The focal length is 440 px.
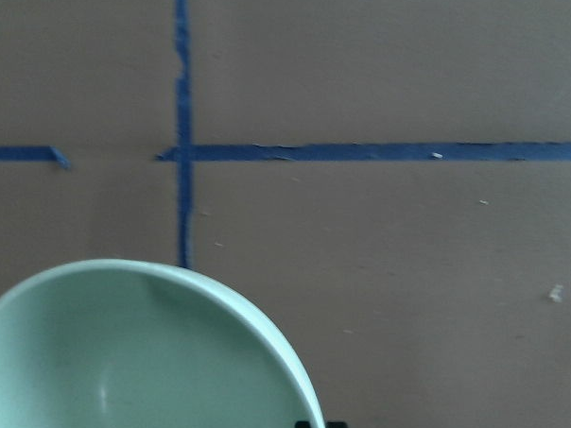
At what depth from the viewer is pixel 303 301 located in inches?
10.19

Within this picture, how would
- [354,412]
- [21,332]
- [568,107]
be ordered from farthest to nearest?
[354,412] > [568,107] > [21,332]

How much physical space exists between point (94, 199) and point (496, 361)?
25.9 cm

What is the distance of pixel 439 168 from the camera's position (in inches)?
9.60

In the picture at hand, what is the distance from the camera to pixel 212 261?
26.8cm

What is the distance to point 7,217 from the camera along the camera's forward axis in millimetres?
289

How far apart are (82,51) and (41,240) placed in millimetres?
125

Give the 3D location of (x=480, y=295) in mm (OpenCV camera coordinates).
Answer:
(108, 45, 243)

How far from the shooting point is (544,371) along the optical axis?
23.9 cm

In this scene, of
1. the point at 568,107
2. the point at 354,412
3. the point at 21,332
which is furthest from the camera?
the point at 354,412

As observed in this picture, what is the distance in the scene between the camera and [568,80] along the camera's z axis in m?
0.232

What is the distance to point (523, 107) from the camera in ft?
0.774

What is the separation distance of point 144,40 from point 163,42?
0.013m

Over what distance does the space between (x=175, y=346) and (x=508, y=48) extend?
0.228 metres

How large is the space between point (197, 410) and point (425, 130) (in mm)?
184

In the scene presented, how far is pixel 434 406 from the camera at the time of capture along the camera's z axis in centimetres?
24.9

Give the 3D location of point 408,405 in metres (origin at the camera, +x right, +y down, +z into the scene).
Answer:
(0.071, 0.110, 0.251)

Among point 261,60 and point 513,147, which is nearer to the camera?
point 513,147

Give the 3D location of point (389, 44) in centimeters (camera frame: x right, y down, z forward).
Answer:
(5.8, -9.5, 24.6)

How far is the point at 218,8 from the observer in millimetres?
261

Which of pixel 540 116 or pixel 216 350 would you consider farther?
pixel 540 116

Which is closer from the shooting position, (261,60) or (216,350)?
(216,350)

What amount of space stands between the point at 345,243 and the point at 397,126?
0.239 feet
